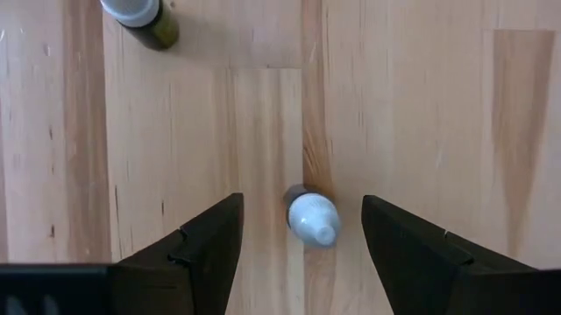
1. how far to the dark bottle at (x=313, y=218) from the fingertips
1.8 centimetres from the fingertips.
